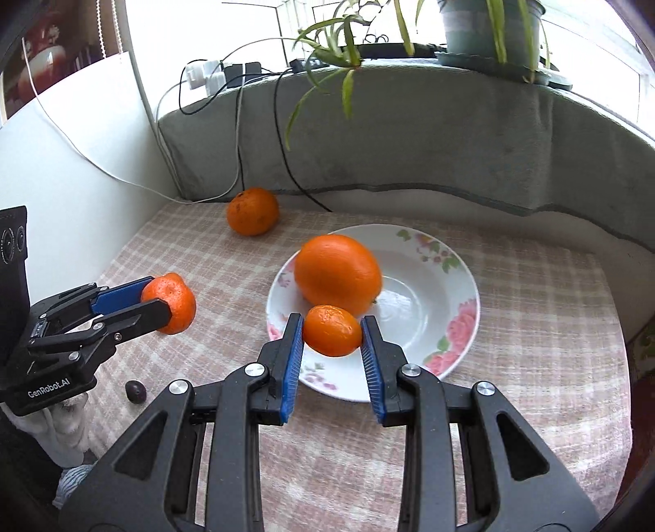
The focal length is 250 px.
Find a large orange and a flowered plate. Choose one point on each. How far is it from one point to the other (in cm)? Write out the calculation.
Large orange: at (335, 270), depth ≈ 18.9 cm
Flowered plate: at (426, 309), depth ≈ 20.9 cm
Offset across the image ≈ 8.9 cm
Depth offset = 20.9 - 18.9 = 2.0 cm
Total distance = sqrt(offset across the image^2 + depth offset^2) = sqrt(8.9^2 + 2.0^2) = 9.1 cm
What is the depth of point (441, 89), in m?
0.202
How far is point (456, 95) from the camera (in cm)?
19.8
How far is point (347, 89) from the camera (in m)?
0.198
